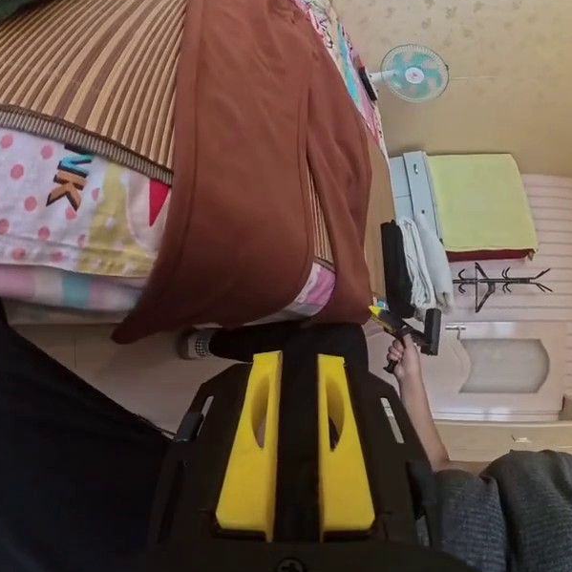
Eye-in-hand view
**Question:** Find the depth of the point at 509,172. Report lengths in m.
**Answer:** 2.05

**Question:** Say the depth of the point at 499,400. Report lengths in m.
**Answer:** 2.10

**Question:** Next, the distance between the point at 499,400 and the point at 509,172. Report lengths in m.
**Answer:** 2.35

**Question:** Where along the depth axis is the point at 488,302, counting from the camera in m?
**Answer:** 2.27

**Question:** Does the point at 446,214 sit beyond the 5 m mark from the camera?
**Answer:** No

**Question:** Estimate depth: the point at 453,241. Report lengths in m.
**Answer:** 2.29

**Question:** From this vantage point, how far off is the point at 109,249 in m?
**Answer:** 0.23

**Question:** What depth would a depth sensor at the camera report for the point at 150,158 in m?
**Answer:** 0.24

